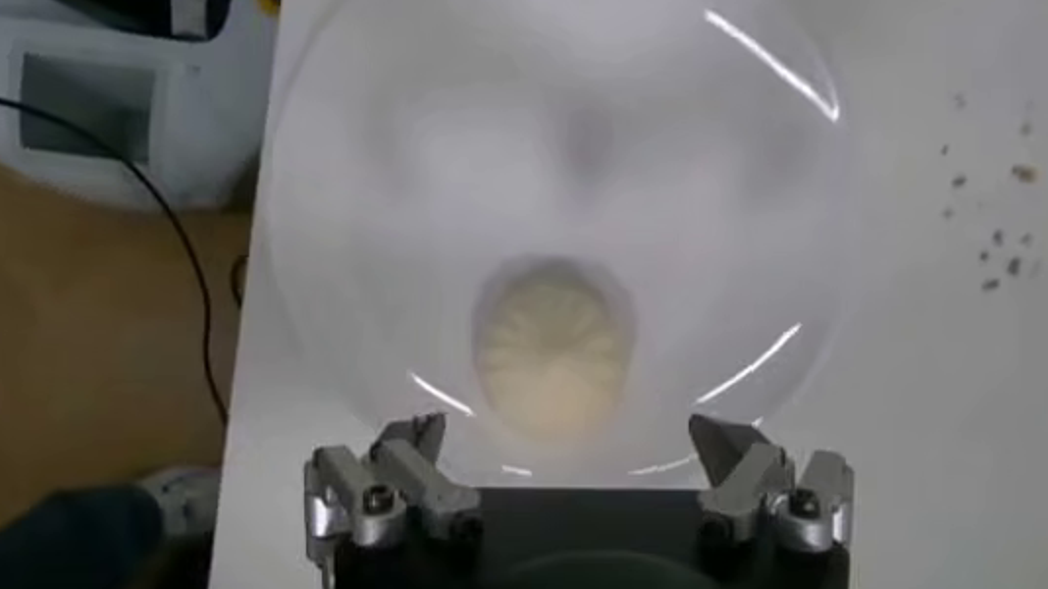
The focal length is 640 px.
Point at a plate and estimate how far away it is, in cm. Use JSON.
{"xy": [560, 103], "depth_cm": 36.3}
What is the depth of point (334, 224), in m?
0.346
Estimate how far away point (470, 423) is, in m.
0.356
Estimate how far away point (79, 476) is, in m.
1.076
